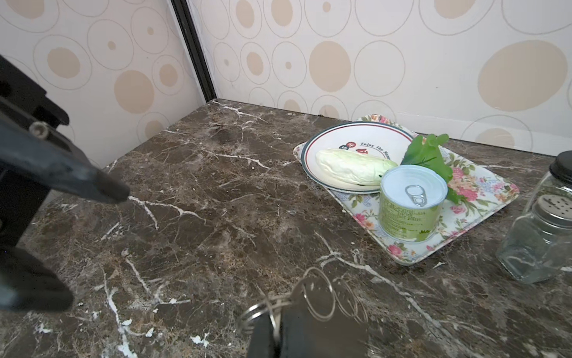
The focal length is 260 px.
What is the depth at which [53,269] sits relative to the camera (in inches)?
15.89

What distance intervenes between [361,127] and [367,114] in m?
0.101

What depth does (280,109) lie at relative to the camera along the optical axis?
27.51 inches

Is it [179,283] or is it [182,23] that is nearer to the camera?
[179,283]

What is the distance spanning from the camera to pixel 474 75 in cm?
45.6

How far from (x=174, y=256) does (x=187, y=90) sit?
23.29 inches

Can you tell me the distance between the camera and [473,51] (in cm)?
43.9

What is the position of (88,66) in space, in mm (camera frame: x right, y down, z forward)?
(-465, -249, 599)

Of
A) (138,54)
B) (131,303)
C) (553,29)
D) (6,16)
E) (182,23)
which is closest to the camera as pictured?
(131,303)

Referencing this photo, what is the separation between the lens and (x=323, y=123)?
0.607 meters

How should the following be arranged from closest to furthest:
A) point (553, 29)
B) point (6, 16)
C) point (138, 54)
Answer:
point (553, 29) < point (6, 16) < point (138, 54)

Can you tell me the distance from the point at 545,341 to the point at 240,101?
2.589 feet

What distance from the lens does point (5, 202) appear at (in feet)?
0.360

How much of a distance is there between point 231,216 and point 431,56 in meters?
0.443

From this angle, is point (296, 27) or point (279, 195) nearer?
point (279, 195)

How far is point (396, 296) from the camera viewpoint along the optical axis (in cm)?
29.7

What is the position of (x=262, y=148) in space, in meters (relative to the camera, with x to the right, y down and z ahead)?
(-0.052, -0.062, 0.569)

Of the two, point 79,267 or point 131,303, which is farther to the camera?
point 79,267

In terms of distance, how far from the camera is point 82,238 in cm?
44.6

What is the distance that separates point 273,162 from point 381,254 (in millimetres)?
267

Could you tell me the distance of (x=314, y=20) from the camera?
0.557 metres

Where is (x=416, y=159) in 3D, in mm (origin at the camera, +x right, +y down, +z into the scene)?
(174, -24, 354)

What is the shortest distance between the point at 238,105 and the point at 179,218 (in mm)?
416
